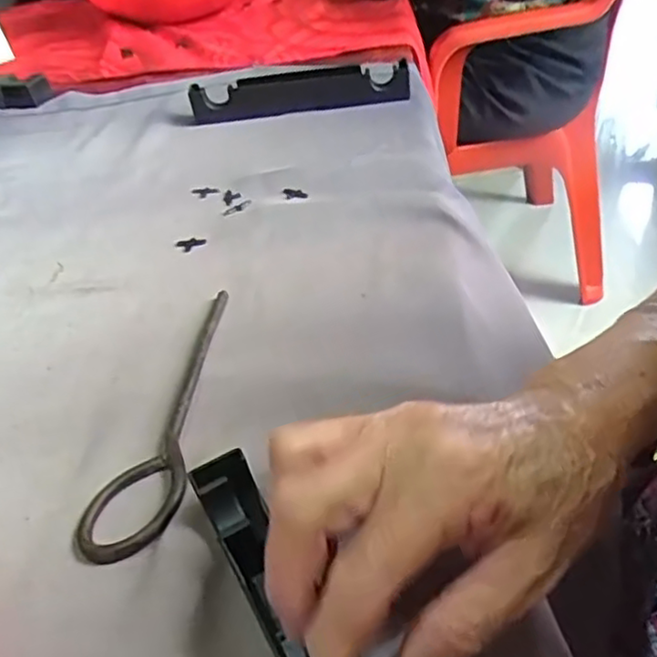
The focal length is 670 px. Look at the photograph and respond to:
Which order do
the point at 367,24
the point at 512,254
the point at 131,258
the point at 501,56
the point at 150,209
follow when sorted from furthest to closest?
1. the point at 512,254
2. the point at 501,56
3. the point at 367,24
4. the point at 150,209
5. the point at 131,258

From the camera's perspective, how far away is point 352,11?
0.832 metres

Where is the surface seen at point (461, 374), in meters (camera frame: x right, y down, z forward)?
(0.069, 0.024, 0.342)

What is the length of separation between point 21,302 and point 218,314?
0.458ft

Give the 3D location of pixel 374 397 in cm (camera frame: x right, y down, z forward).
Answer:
(2.4, 3.5, 34.0)

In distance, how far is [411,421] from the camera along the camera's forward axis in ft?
0.746

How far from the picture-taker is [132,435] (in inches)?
13.86

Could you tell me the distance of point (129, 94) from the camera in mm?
697

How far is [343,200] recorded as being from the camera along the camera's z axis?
48.2cm

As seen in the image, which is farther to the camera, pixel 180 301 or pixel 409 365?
pixel 180 301

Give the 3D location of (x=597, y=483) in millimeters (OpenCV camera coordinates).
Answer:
(91, 52, 220)

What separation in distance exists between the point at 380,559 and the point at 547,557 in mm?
56

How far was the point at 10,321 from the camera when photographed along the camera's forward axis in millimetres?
438

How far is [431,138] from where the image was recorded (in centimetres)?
56.7

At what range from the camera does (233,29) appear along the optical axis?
82.0 cm

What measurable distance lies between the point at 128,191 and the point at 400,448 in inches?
16.03

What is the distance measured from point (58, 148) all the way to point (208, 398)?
15.15 inches

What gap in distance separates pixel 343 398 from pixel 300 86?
1.196 ft

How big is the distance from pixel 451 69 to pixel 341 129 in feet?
1.106

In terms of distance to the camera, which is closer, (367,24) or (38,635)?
(38,635)

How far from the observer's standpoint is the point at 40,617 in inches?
10.96

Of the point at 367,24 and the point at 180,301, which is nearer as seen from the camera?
the point at 180,301

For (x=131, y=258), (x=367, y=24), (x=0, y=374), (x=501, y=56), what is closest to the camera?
(x=0, y=374)
